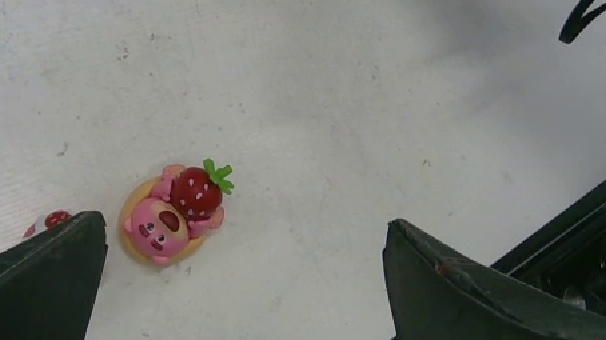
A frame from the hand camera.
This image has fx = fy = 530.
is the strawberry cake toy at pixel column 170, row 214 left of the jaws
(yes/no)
yes
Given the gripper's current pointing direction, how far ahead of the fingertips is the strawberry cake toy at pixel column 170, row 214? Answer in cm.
Something like 8.9 centimeters.
